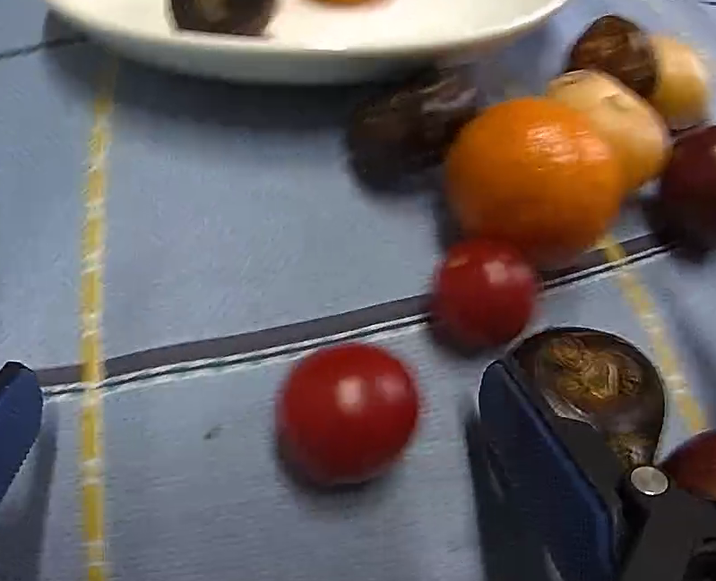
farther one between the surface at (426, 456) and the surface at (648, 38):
The surface at (648, 38)
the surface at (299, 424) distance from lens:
10.7 cm
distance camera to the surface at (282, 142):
17.7 cm
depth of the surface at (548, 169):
12.8 cm
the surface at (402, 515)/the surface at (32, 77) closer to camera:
The surface at (402, 515)
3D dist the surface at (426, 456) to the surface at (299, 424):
3.7 cm
